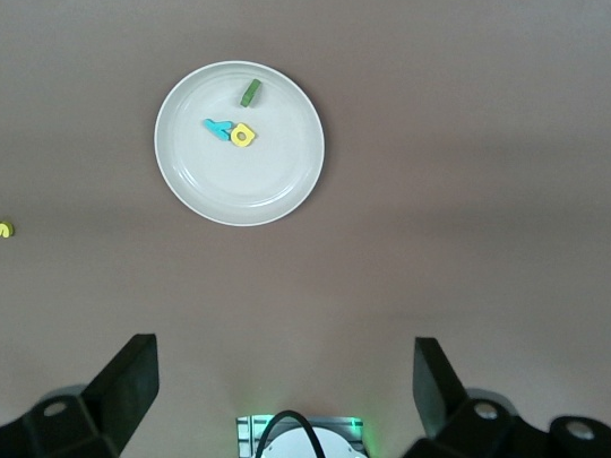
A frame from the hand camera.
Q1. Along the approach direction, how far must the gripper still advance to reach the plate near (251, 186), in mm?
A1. 390

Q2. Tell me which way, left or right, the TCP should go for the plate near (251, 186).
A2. left

